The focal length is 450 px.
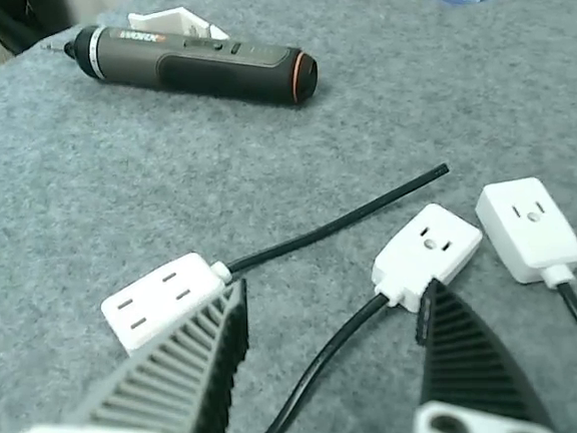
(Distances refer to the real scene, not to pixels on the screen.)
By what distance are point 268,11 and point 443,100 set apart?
17.5 centimetres

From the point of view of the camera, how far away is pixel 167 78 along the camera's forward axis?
0.305 metres

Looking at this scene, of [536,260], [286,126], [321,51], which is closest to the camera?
[536,260]

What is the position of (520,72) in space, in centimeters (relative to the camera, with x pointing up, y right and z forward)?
(9.9, 15.9, 30.9)

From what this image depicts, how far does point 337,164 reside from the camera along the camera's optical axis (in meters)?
0.265

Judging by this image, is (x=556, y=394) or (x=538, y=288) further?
(x=538, y=288)

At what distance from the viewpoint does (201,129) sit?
29.2cm

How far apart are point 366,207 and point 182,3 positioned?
27.6 centimetres

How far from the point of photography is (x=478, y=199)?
0.243m

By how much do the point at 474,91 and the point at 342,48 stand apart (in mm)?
102

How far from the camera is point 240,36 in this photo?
359 millimetres

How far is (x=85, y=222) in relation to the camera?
9.94 inches

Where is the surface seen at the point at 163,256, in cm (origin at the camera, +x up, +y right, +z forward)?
(-2.0, -6.5, 23.5)

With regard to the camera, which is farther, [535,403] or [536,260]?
[536,260]

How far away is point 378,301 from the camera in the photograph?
0.191 m

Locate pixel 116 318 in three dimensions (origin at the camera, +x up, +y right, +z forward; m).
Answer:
(-0.042, -0.071, 0.189)

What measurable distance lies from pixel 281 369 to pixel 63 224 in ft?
0.488

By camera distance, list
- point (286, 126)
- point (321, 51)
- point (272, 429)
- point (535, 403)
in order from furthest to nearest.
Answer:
point (321, 51) → point (286, 126) → point (272, 429) → point (535, 403)

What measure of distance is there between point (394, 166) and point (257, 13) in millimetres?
204

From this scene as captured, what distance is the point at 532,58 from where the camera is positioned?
0.318 metres

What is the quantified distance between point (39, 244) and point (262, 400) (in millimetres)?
150

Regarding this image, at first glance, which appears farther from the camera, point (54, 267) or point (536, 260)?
point (54, 267)

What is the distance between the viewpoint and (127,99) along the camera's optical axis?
0.318 m
